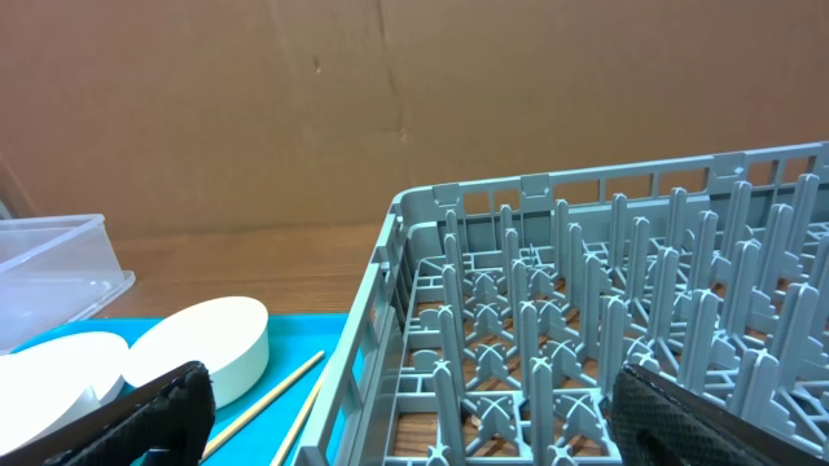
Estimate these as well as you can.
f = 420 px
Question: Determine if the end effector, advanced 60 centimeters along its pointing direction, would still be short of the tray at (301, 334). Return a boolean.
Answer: false

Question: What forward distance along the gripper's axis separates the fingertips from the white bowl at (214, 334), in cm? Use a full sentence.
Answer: The fingertips would draw level with the white bowl at (214, 334) after a forward move of 23.6 centimeters.

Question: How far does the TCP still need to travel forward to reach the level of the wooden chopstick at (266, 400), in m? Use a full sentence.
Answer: The along-axis distance from the fingertips to the wooden chopstick at (266, 400) works out to 0.182 meters.

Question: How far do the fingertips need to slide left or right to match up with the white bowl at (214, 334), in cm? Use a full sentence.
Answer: The lateral move that lines the hand up with the white bowl at (214, 334) is 18.1 centimeters left.

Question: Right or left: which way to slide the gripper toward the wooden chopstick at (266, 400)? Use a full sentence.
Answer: Relative to the gripper, the wooden chopstick at (266, 400) is on the left.

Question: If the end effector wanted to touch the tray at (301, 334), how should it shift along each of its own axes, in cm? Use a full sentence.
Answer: In the gripper frame, the offset from the fingertips to the tray at (301, 334) is 11.2 centimeters left, 20.0 centimeters down and 27.1 centimeters forward.

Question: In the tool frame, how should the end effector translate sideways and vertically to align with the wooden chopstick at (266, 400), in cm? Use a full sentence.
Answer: The alignment correction needed for the wooden chopstick at (266, 400) in the gripper frame is 11.9 centimeters left and 19.7 centimeters down.

